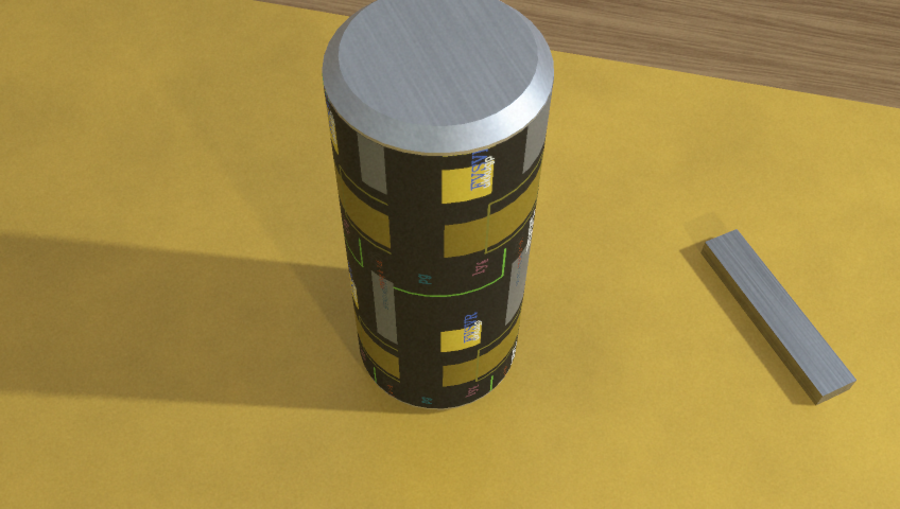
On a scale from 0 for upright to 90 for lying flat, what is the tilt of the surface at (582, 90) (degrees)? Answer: 90°
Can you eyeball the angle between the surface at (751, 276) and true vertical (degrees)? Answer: 90°
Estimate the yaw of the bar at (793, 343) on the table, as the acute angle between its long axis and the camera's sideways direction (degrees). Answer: 65°
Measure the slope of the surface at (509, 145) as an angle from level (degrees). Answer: 90°
